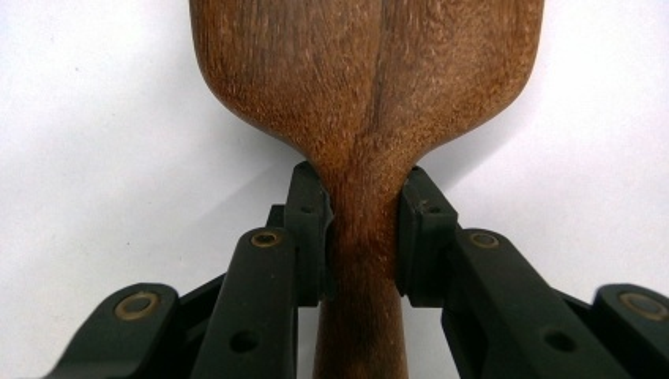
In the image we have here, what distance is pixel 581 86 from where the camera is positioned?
0.109 metres

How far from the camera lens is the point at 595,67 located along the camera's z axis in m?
0.109

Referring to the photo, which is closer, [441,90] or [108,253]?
[441,90]

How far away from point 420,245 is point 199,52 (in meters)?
0.059

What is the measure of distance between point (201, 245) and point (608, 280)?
130mm

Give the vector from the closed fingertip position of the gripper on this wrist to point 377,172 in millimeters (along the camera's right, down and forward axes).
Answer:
(-1, -5, -44)

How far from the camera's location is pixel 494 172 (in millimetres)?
108

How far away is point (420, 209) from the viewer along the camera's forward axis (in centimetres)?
6.6

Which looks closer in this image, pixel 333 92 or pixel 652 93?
pixel 333 92

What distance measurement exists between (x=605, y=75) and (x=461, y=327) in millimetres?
100

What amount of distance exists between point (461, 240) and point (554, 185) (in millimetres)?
64

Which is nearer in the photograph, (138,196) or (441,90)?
(441,90)

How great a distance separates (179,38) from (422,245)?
0.097 metres

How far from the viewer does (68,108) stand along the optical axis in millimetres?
107

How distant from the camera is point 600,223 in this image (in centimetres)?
10.9

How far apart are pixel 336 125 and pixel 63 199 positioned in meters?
0.096

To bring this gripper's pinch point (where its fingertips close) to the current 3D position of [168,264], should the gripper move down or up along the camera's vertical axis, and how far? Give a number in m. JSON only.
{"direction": "down", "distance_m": 0.021}

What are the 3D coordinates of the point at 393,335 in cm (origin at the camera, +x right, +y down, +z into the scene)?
(1.3, 3.3, 7.7)

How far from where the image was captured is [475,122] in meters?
0.067

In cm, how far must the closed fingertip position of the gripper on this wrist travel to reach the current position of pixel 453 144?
3.2

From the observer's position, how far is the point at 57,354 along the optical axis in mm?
106

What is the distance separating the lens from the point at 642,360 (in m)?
0.045

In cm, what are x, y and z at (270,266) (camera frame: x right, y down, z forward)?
(-1.1, 1.3, 5.7)

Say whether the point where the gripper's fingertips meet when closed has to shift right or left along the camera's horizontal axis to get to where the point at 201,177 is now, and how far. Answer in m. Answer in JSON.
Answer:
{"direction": "left", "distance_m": 0.052}

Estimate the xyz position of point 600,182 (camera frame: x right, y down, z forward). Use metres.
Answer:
(0.085, -0.002, 0.109)
